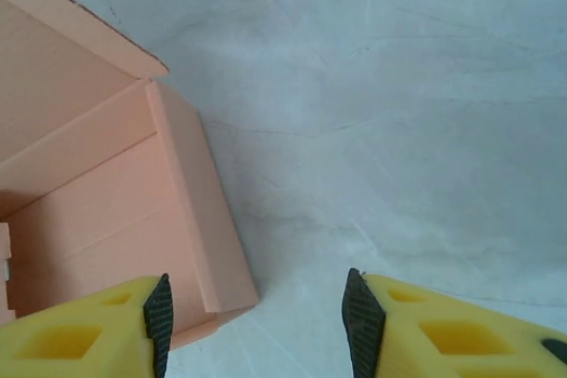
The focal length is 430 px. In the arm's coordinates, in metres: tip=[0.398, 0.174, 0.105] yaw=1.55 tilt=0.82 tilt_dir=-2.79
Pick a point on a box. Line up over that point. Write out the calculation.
Box: pixel (49, 133)
Going straight down, the gripper lands at: (338, 280)
Offset right in the picture ≈ -0.124 m
Offset up in the picture ≈ 0.066 m
Picture right, in the arm's axes = (cos(yaw), sin(yaw)) = (cos(1.55), sin(1.55)) = (0.021, 1.000)
Picture up, in the arm's axes = (-sin(yaw), cos(yaw)) = (-1.000, 0.021)
Move = offset right × picture right + offset up × picture up = -0.124 × (0.021, 1.000) + 0.066 × (-1.000, 0.021) = (-0.069, -0.123) m
New position = tip + move = (0.398, 0.174) + (-0.069, -0.123) = (0.329, 0.051) m
Length of the move = √((-0.069)² + (-0.123)²) = 0.141 m
Lined up before the move (within 0.02 m)? 0.141 ≥ 0.02, so no
